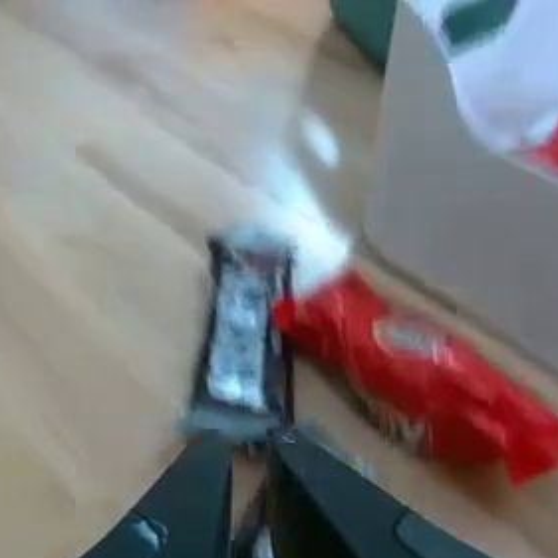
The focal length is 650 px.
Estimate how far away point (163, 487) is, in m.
0.082
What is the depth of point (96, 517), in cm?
15.3
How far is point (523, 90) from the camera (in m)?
0.269
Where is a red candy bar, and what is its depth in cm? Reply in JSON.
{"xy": [443, 400], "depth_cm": 15.8}
